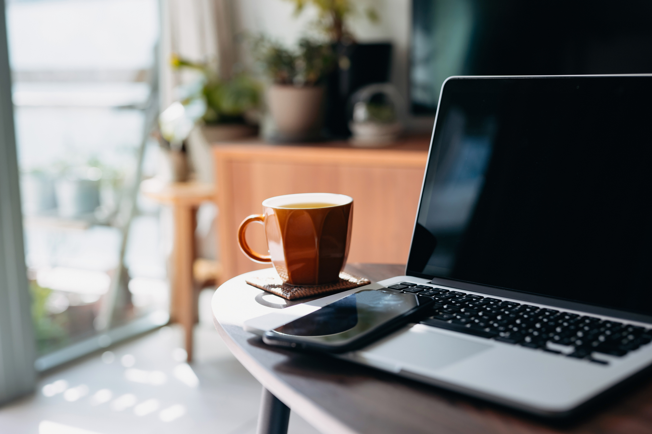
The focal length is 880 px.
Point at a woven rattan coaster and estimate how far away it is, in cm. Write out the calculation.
Location: (306, 291)
Edges: (250, 284), (369, 281)
Size in pixels = √((369 - 250)² + (284 - 281)²) = 119 px
Physical size ≈ 12.6 cm
Distance from the camera = focal length × physical size / size in pixels = 880 × 12.6 / 119 = 93.2 cm
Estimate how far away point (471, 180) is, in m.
0.922
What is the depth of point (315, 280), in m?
0.922
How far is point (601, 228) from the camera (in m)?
0.855
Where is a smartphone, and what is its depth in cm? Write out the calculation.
Location: (351, 321)
Edges: (262, 341), (432, 300)
Size in pixels = √((432 - 262)² + (341 - 300)²) = 175 px
Physical size ≈ 16.2 cm
Distance from the camera = focal length × physical size / size in pixels = 880 × 16.2 / 175 = 81.5 cm
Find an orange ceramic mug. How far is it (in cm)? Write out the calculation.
Location: (304, 235)
Edges: (239, 243), (350, 230)
Size in pixels = √((350 - 239)² + (243 - 230)²) = 112 px
Physical size ≈ 11.6 cm
Distance from the camera = focal length × physical size / size in pixels = 880 × 11.6 / 112 = 91.1 cm
